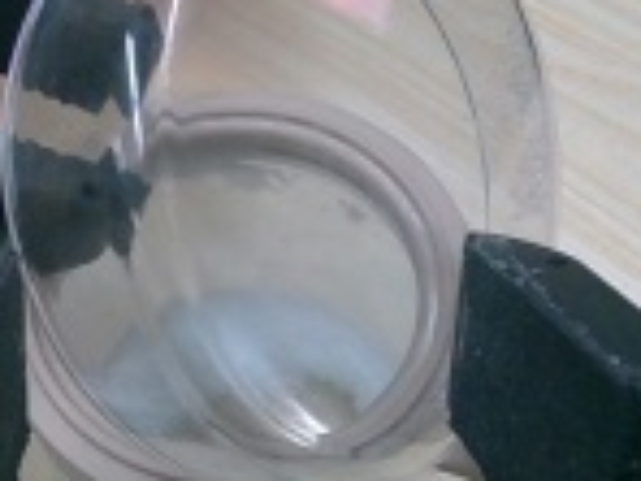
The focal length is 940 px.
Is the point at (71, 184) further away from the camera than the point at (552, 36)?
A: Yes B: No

B

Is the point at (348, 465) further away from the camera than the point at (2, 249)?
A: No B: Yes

B

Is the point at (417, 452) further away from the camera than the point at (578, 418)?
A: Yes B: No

A

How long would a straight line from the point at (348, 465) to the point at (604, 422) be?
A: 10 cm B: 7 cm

B

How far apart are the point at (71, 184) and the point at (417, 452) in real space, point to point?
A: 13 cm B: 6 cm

B

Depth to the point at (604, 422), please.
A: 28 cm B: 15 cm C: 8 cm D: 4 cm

C

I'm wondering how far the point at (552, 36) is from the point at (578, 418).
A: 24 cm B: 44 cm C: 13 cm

A

